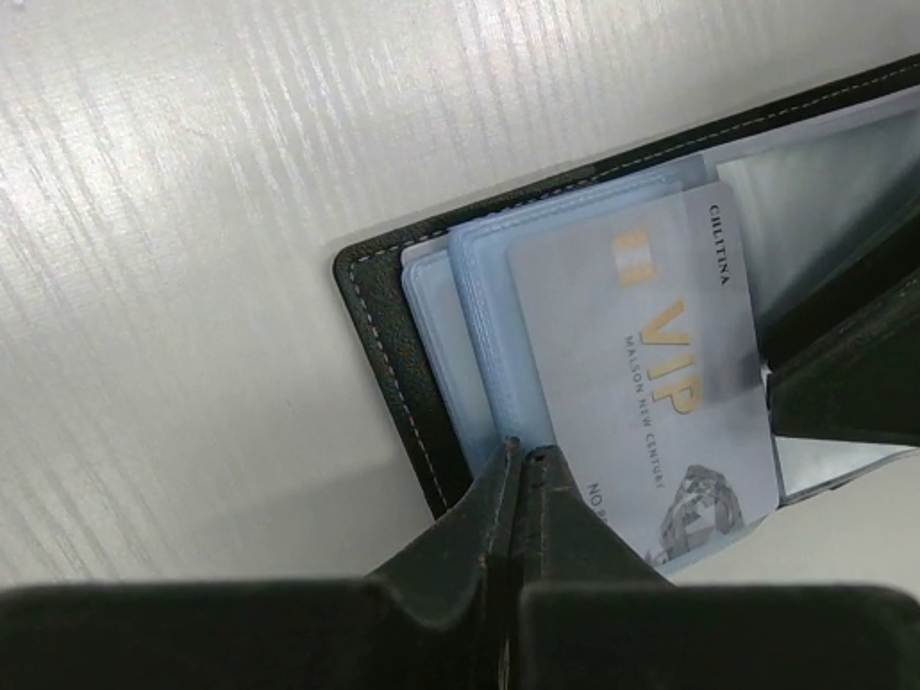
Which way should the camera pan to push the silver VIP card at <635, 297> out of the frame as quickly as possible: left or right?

left

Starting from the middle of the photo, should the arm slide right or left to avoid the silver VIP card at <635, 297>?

left

